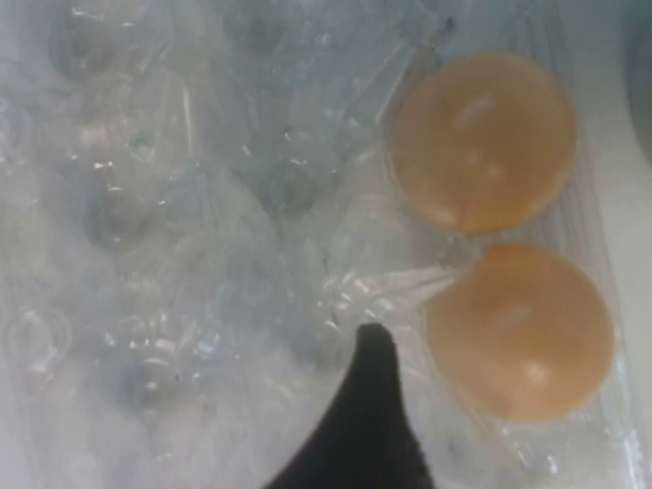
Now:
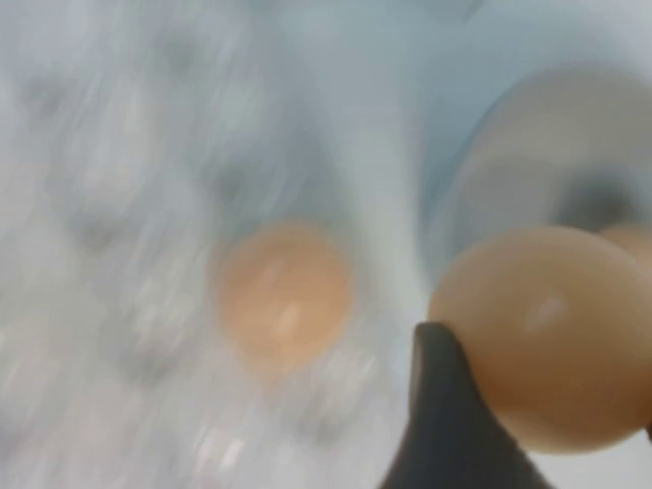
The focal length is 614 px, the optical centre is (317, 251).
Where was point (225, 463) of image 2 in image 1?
[360, 291]
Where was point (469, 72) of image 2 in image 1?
out of view
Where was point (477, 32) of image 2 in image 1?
out of view
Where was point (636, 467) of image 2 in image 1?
out of view
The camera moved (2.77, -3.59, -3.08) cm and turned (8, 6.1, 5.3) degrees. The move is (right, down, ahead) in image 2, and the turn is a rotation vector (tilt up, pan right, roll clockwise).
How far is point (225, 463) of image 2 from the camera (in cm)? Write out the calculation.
Same point in image 1: (360, 291)
Lens distortion: small
Corrected for the turn = (360, 291) rotated by (-8, -6.1, -5.3) degrees = (302, 377)
Shift in y = 377 - 463 = -86 px
Pixels from centre = 377 - 251 = 126 px
Depth = (focal length · move down - pixels from centre · move ahead) / shift = (614 · (-3.59) - 126 · (-3.08)) / (-86) = (-2204.26 - (-388.08)) / (-86) = -1816.18 / (-86) = 21.1 cm
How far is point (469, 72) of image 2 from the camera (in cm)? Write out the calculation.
Same point in image 1: out of view, so can't triangulate
Depth by eye ≈ 27.3 cm
